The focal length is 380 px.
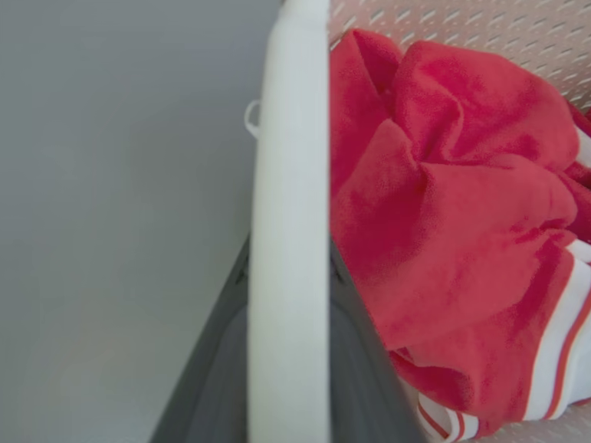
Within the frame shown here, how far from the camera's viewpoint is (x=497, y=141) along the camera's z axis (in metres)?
0.147

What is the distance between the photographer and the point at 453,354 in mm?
153

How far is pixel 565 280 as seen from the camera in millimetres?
150

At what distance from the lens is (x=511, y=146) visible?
14.7 cm

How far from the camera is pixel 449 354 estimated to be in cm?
15.2

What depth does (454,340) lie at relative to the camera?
0.496 feet

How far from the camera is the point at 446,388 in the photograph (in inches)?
6.57

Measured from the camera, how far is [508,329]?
156mm
